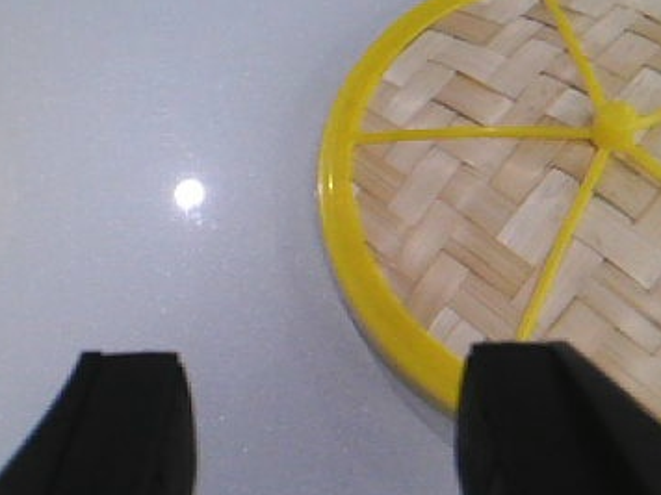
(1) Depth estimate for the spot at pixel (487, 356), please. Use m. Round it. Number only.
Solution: 0.11
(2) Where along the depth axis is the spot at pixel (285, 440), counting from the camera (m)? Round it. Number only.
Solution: 0.34
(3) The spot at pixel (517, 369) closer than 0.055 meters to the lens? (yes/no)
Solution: no
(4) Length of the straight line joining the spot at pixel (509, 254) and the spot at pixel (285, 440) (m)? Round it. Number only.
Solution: 0.11
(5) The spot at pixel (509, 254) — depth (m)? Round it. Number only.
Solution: 0.33
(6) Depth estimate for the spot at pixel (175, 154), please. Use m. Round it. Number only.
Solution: 0.40
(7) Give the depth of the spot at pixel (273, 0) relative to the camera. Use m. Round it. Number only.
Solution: 0.43
